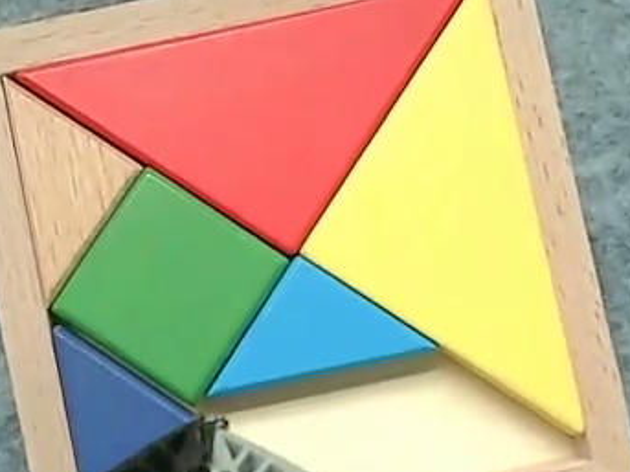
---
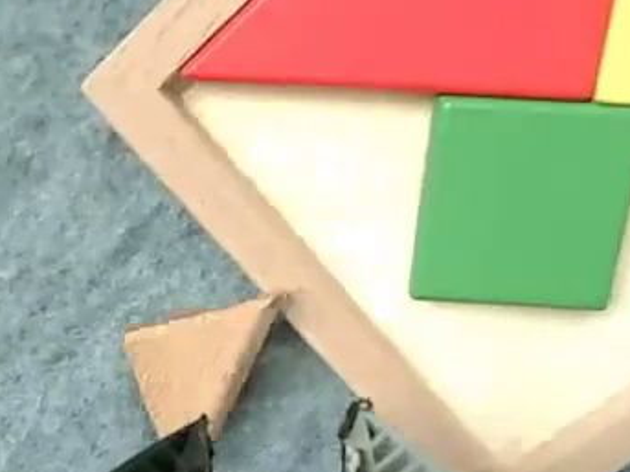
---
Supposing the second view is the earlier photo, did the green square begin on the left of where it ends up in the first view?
no

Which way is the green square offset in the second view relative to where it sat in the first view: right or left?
right

